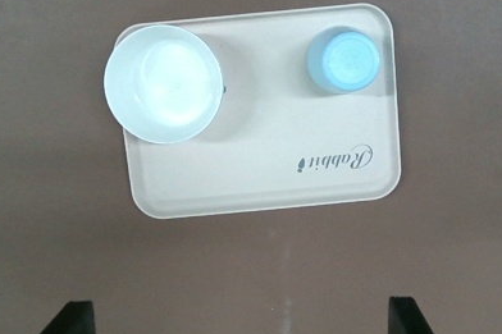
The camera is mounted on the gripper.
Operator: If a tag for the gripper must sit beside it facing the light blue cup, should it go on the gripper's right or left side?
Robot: Right.
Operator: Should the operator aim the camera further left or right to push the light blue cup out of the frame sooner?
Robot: Left.
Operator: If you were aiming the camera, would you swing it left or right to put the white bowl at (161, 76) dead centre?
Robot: Left.
